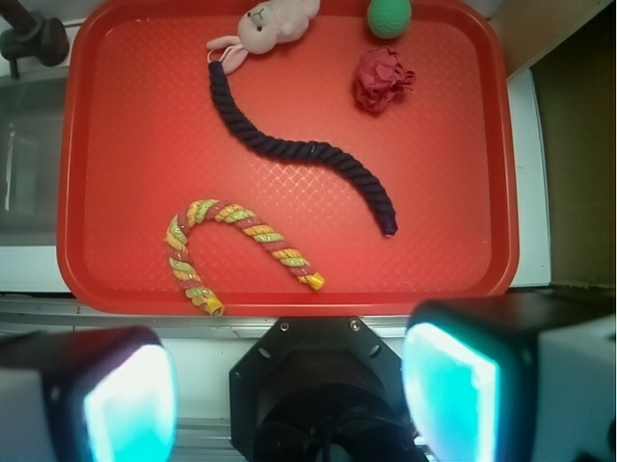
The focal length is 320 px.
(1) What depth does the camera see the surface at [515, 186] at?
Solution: 11.0 in
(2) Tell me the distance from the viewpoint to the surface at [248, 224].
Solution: 10.5 in
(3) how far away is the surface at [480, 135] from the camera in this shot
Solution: 11.5 in
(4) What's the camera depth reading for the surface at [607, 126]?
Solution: 9.0 in
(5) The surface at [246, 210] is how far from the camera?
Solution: 10.6 in
